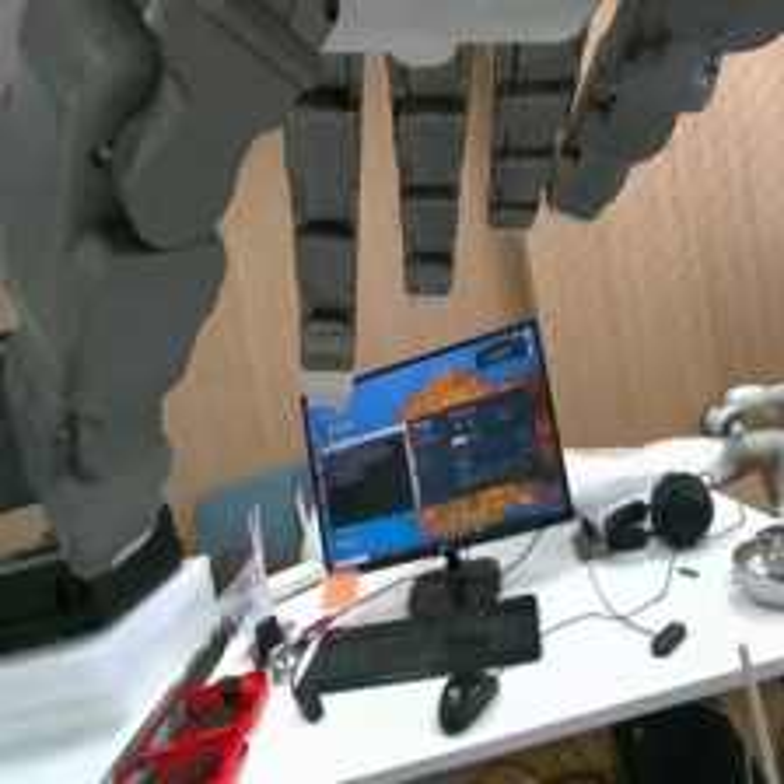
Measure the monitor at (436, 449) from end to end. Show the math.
Real size ≈ 54.0 cm
Edges: (316, 479), (554, 420)
Size in the image = √((554 − 316)² + (479 − 420)²) = 245 px
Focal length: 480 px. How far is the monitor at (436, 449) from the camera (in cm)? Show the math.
Depth = focal length × real size / size in the image = 480 × 54.0 / 245 = 105.8 cm
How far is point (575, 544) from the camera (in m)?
1.104
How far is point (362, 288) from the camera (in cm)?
277.6
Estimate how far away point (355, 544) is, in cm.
109.0
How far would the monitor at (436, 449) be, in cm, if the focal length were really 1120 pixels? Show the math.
Depth = focal length × real size / size in the image = 1120 × 54.0 / 245 = 246.9 cm
